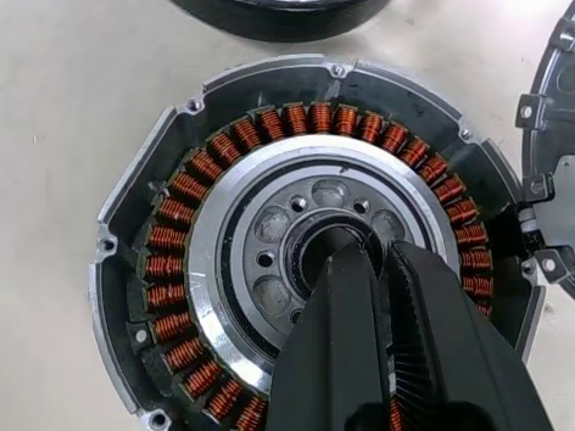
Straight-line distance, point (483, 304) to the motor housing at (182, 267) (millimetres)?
Roughly 68 mm.
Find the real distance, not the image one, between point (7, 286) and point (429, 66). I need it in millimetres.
Around 129 mm.
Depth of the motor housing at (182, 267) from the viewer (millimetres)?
I'd say 102 mm.
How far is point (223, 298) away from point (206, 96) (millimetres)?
~45 mm
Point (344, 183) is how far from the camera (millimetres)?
Point (344, 183) sits about 108 mm away.
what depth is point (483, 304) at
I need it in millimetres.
Point (483, 304) sits about 108 mm away.
